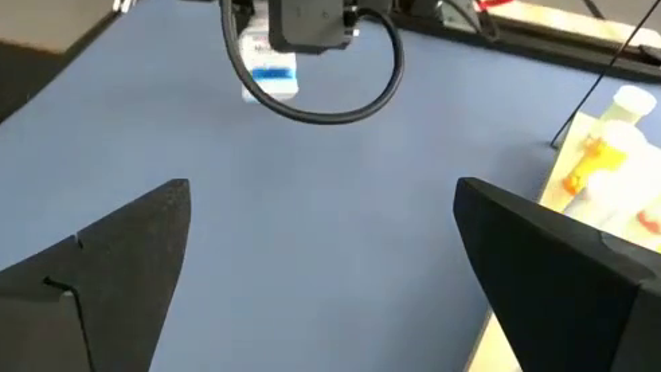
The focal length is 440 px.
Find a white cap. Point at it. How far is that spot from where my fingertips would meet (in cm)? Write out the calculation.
Where the fingertips would meet: pixel (335, 203), depth ≈ 10.9 cm
White cap: pixel (634, 98), depth ≈ 34.4 cm
Ahead = object depth - fingertip depth = 34.4 - 10.9 = 23.5 cm
Right of the fingertips ≈ 26.1 cm
Down from the fingertips ≈ -4.2 cm
Straight-line distance = √(ahead² + right² + down²) = √(23.5² + 26.1² + (-4.2)²) = 35.4 cm
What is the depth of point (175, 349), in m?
0.263
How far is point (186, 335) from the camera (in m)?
0.269
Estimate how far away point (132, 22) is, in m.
0.522
